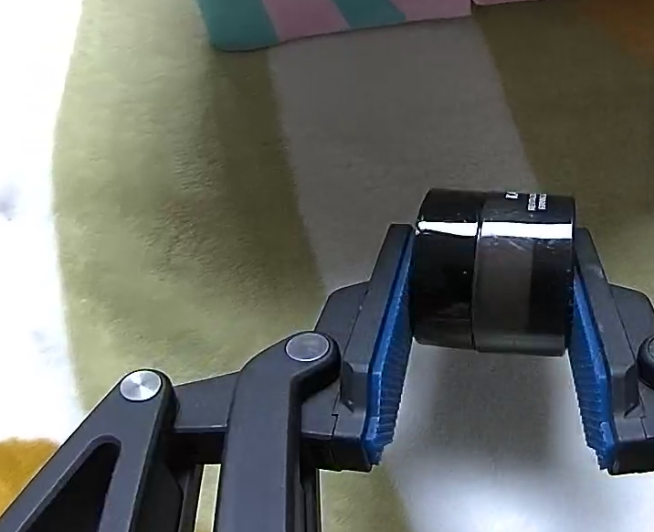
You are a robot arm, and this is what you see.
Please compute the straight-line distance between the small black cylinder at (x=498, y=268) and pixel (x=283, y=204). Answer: 7.0 cm or so.
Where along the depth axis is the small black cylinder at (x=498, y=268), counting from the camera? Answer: Maybe 10.3 cm.
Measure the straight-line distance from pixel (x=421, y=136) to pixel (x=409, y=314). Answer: About 6.6 cm.
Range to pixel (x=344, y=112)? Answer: Its depth is about 16.1 cm.
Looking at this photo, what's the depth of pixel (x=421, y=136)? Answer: 15.8 cm, roughly.
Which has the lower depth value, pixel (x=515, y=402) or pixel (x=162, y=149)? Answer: Pixel (x=515, y=402) is nearer.
